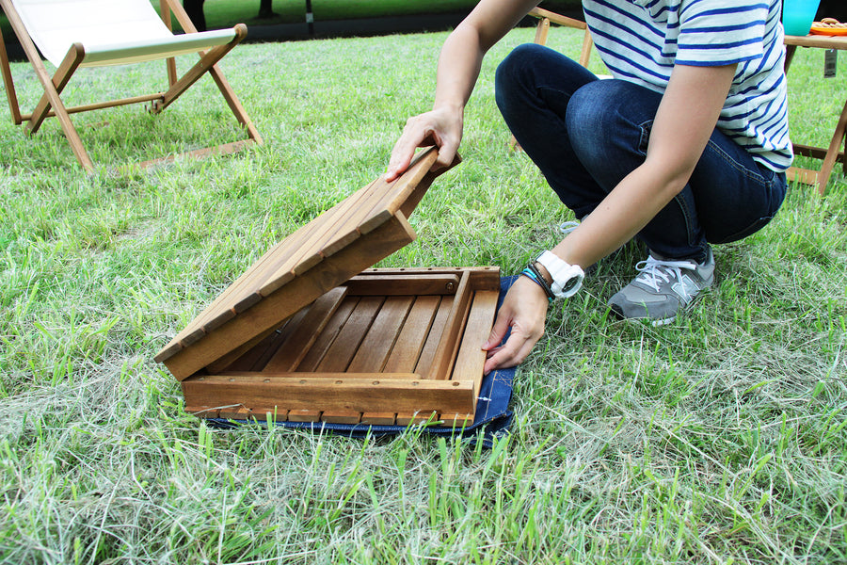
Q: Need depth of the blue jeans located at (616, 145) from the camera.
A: 54.4 inches
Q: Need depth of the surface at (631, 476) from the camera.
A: 44.7 inches
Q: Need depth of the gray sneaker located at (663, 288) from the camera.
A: 59.3 inches
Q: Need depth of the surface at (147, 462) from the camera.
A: 47.5 inches
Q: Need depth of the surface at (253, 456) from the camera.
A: 47.4 inches
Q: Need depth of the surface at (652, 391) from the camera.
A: 51.4 inches
